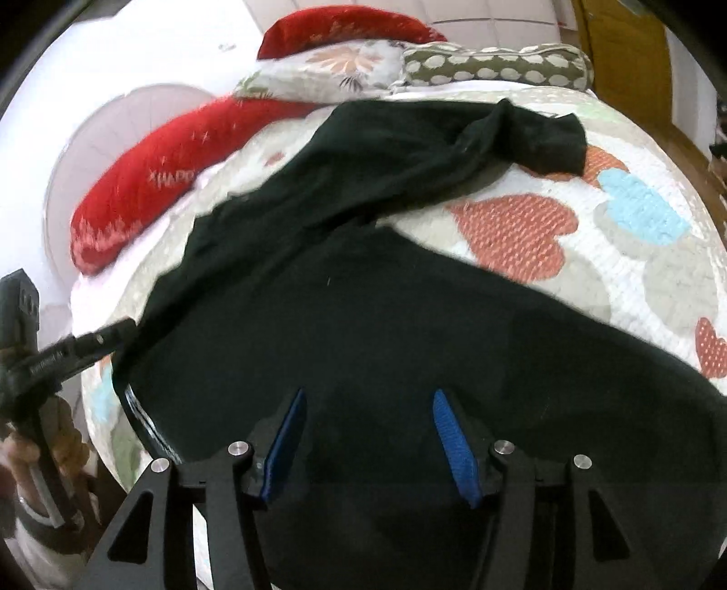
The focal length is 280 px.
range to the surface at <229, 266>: 208 mm.
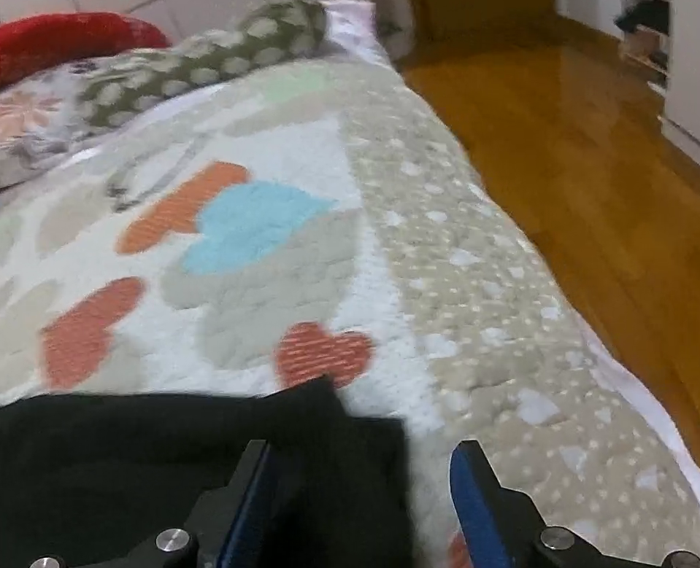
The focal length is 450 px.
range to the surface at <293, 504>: 130 mm.
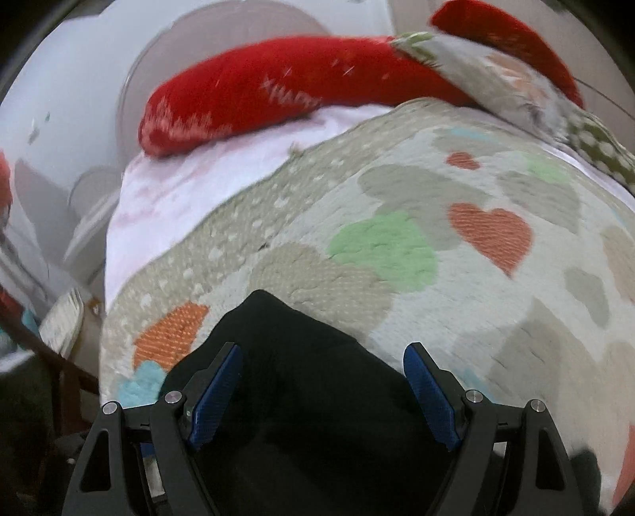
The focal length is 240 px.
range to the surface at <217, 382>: 83 mm.
